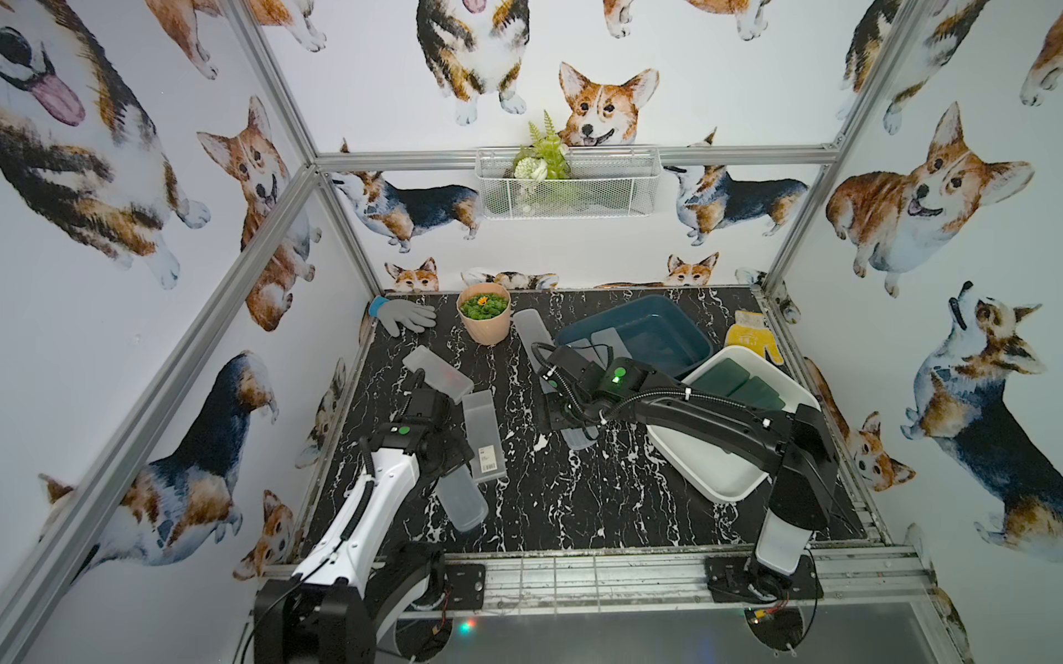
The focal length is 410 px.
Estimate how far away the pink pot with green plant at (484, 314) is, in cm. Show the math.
Endpoints: (484, 283), (484, 344)
Real span ≈ 16.3 cm
Span in pixels = 344 - 283 = 61 px
Depth = focal length · real span / span in pixels = 410 · 16.3 / 61 = 109.6 cm
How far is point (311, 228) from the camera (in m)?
0.95
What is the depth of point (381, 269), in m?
1.21
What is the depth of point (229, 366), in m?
0.69
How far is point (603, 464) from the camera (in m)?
0.90
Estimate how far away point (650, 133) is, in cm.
94.0
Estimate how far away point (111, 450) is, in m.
0.49
